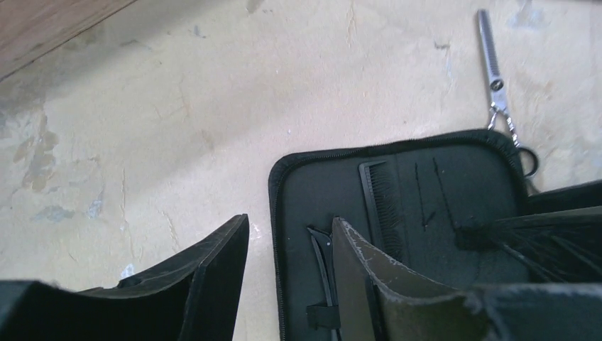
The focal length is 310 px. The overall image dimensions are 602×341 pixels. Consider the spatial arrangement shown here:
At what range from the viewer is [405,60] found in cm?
27.0

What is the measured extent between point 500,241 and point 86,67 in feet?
1.249

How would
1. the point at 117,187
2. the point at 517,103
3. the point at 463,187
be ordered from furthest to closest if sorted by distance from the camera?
the point at 117,187 → the point at 517,103 → the point at 463,187

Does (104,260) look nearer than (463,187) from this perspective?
No

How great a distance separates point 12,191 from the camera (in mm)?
287

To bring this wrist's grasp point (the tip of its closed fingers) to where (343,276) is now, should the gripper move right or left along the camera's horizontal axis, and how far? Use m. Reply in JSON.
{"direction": "right", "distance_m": 0.021}

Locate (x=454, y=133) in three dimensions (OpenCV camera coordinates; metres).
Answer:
(0.120, -0.032, 0.245)

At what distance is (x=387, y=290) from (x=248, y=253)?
212 mm

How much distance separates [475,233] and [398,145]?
8.8 centimetres

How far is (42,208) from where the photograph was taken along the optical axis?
0.282m

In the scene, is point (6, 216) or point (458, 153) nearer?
point (458, 153)

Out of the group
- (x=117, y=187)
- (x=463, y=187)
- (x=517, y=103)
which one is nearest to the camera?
(x=463, y=187)

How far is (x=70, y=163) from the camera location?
28.6cm

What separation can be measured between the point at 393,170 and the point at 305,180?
7.3 cm

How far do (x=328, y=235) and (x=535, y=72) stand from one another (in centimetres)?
22.5

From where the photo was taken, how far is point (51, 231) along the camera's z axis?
0.279 meters

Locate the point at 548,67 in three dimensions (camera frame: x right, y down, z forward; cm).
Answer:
(20.7, -9.0, 25.8)

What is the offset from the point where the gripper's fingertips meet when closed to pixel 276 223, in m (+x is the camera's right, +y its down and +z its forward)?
(-0.016, 0.017, 0.104)

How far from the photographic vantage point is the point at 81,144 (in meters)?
0.287

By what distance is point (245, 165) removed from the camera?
0.271 m

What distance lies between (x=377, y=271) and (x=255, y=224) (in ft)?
0.634

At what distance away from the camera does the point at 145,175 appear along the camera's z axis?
0.278 metres

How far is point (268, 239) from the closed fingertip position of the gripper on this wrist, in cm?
11.9

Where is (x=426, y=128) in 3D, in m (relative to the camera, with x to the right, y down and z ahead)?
(0.103, -0.038, 0.261)

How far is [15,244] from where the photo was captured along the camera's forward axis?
0.919 ft

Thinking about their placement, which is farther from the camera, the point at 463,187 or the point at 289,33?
the point at 289,33

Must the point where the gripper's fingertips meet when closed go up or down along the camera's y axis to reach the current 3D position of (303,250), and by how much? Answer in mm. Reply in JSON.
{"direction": "down", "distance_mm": 39}
